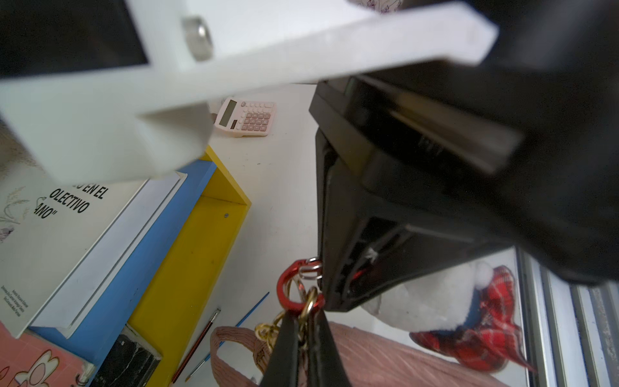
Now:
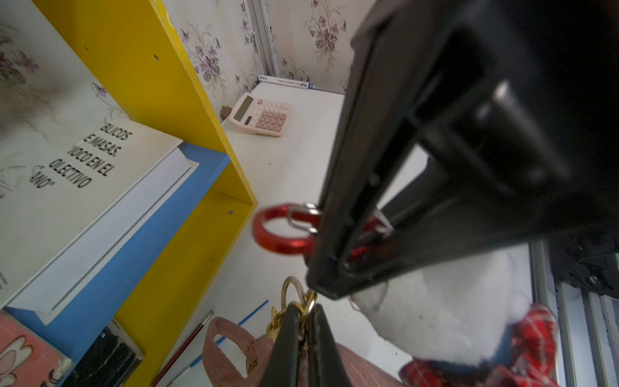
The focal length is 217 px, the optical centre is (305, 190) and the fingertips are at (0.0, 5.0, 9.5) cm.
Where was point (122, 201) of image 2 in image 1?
[119, 219]
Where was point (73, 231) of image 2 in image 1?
[78, 253]
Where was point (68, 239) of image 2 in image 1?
[74, 261]
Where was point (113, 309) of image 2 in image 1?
[124, 318]
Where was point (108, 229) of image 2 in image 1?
[110, 246]
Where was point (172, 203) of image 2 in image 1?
[166, 215]
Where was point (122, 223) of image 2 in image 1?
[123, 239]
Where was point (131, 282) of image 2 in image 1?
[137, 292]
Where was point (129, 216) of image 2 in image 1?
[128, 232]
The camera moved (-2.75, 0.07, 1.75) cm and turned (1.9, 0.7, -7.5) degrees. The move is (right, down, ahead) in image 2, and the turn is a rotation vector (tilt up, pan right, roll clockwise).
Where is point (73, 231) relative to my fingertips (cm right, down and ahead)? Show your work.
Match in image 1: (78, 253)
Lens distortion: small
With the camera's turn undone = (78, 253) rotated by (-1.9, -0.7, 7.5) degrees = (64, 231)
Disparity in x = 64 - 73 = -9 px, too small to triangulate
Estimated depth: about 22.1 cm
Right of the camera: about -23.7 cm
Down from the camera: about 3.9 cm
From the fingertips = (right, down, depth) - fingertips = (-23.7, 3.9, 22.1) - (0.0, 5.0, 9.5) = (-23.7, -1.1, 12.6) cm
Is that point where the fingertips would close? no
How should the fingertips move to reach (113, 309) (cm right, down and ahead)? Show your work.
Match in image 1: (124, 318)
Lens distortion: small, but non-square pixels can throw off triangulation
Estimated depth: about 22.3 cm
Right of the camera: about -19.8 cm
Down from the camera: about 11.4 cm
From the fingertips = (right, down, depth) - fingertips = (-19.8, 11.4, 22.3) - (0.0, 5.0, 9.5) = (-19.8, 6.4, 12.8) cm
Is that point where the fingertips would close? no
